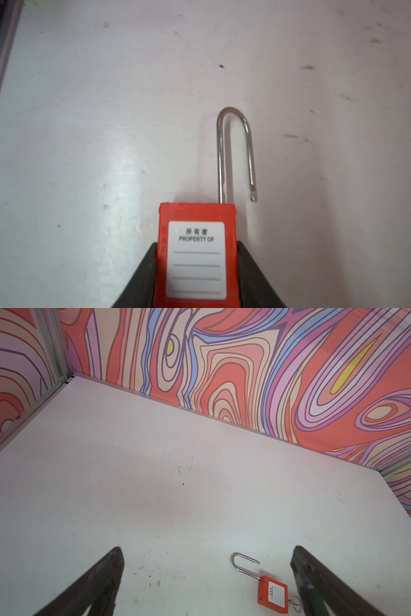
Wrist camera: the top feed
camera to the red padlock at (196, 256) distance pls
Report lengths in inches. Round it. About 3 in
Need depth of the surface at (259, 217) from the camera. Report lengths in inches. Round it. About 4 in
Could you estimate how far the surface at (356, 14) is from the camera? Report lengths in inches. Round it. About 6 in
